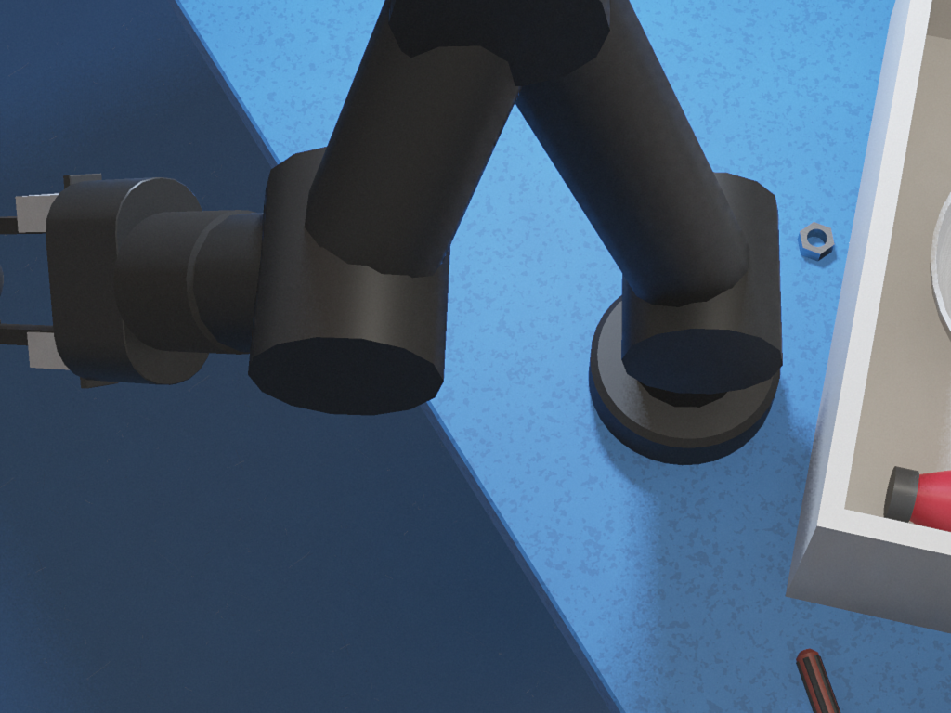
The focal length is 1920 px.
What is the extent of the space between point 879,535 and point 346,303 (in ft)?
1.09

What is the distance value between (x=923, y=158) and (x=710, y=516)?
27.4cm

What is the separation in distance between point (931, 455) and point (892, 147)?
0.18m

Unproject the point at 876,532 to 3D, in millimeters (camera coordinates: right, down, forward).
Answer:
(202, 89, 969)

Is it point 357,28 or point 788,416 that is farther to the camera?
point 357,28

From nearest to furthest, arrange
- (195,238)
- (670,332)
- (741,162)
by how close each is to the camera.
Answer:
(195,238)
(670,332)
(741,162)

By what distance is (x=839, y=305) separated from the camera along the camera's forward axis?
45.10 inches

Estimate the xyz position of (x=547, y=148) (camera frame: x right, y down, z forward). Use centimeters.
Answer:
(3.2, -9.3, 85.3)

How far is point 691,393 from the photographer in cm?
103.7

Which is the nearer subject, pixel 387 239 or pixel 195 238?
pixel 387 239

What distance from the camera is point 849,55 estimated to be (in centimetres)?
122.7

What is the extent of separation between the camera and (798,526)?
3.588 feet

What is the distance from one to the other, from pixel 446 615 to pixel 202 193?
55.6 centimetres

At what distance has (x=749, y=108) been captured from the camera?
1212mm

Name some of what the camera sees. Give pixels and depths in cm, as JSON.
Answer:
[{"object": "nut", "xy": [820, 234], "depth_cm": 116.8}]

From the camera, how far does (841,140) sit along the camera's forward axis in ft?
3.94

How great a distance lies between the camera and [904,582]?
1.01 meters

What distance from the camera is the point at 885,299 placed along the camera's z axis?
3.779 feet
